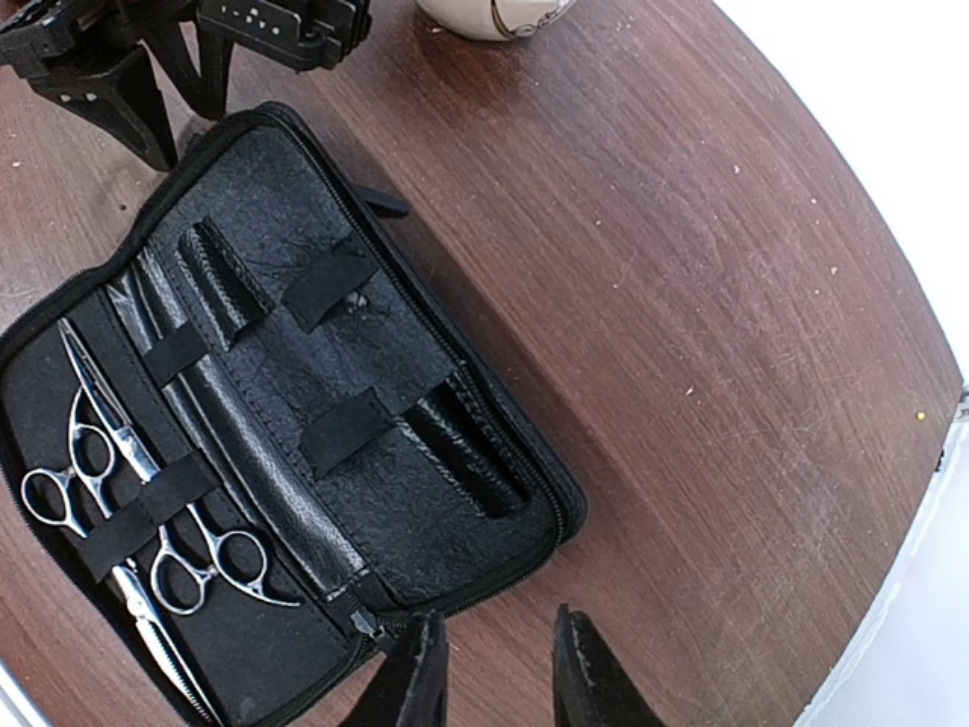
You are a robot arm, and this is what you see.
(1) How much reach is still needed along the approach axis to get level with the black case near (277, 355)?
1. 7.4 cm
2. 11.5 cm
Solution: 2
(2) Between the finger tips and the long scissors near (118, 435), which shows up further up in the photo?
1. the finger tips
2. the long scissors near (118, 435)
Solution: 2
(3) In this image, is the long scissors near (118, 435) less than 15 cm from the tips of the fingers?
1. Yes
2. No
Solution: 2
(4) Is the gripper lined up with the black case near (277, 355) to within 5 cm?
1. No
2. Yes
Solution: 1
